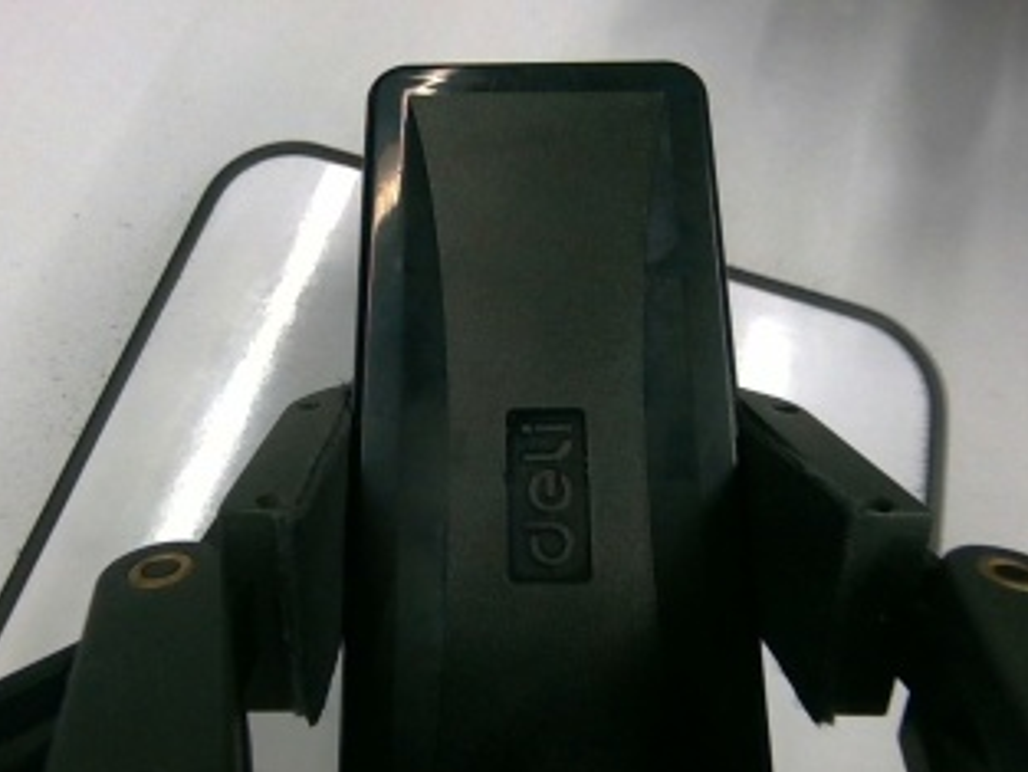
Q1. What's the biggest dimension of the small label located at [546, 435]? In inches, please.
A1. 0.7 in

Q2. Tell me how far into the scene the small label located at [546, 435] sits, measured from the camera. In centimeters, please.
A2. 8.0 cm

